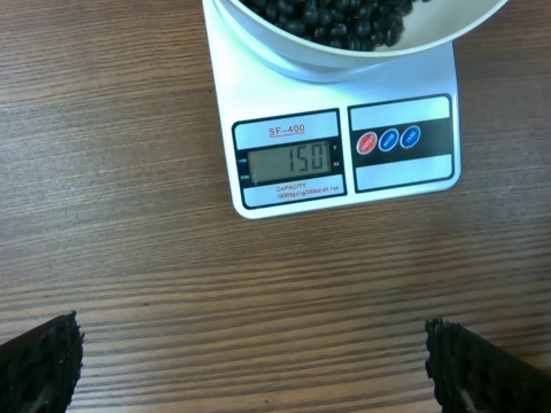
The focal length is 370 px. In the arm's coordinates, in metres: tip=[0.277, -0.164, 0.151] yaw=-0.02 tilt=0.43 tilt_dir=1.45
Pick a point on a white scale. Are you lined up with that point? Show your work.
White scale: at (349, 141)
Where the gripper would land: (250, 248)
Gap right in the picture ≈ 0.062 m
Gap up in the picture ≈ 0.071 m
Picture right, in the arm's axes = (cos(yaw), sin(yaw)) = (cos(-0.02), sin(-0.02)) = (1.000, -0.020)
Picture up, in the arm's axes = (-sin(yaw), cos(yaw)) = (0.020, 1.000)
Move = gap right × picture right + gap up × picture up = 0.062 × (1.000, -0.020) + 0.071 × (0.020, 1.000) = (0.063, 0.070) m
Goal = tip + move = (0.277, -0.164) + (0.063, 0.070) = (0.340, -0.094) m
Length of the move = √(0.063² + 0.070²) = 0.094 m
Lined up (within 0.02 m)? 0.094 ≥ 0.02, so no
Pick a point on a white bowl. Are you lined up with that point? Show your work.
White bowl: at (441, 18)
Where the gripper would land: (250, 248)
Gap right in the picture ≈ 0.095 m
Gap up in the picture ≈ 0.127 m
Picture right, in the arm's axes = (cos(yaw), sin(yaw)) = (cos(-0.02), sin(-0.02)) = (1.000, -0.020)
Picture up, in the arm's axes = (-sin(yaw), cos(yaw)) = (0.020, 1.000)
Move = gap right × picture right + gap up × picture up = 0.095 × (1.000, -0.020) + 0.127 × (0.020, 1.000) = (0.098, 0.125) m
Goal = tip + move = (0.277, -0.164) + (0.098, 0.125) = (0.375, -0.039) m
Length of the move = √(0.098² + 0.125²) = 0.159 m
Lined up (within 0.02 m)? 0.159 ≥ 0.02, so no
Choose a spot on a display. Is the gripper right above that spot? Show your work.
Display: at (296, 161)
Where the gripper would land: (250, 248)
Gap right in the picture ≈ 0.028 m
Gap up in the picture ≈ 0.059 m
Picture right, in the arm's axes = (cos(yaw), sin(yaw)) = (cos(-0.02), sin(-0.02)) = (1.000, -0.020)
Picture up, in the arm's axes = (-sin(yaw), cos(yaw)) = (0.020, 1.000)
Move = gap right × picture right + gap up × picture up = 0.028 × (1.000, -0.020) + 0.059 × (0.020, 1.000) = (0.029, 0.058) m
Goal = tip + move = (0.277, -0.164) + (0.029, 0.058) = (0.306, -0.106) m
Length of the move = √(0.029² + 0.058²) = 0.065 m
Lined up (within 0.02 m)? 0.065 ≥ 0.02, so no
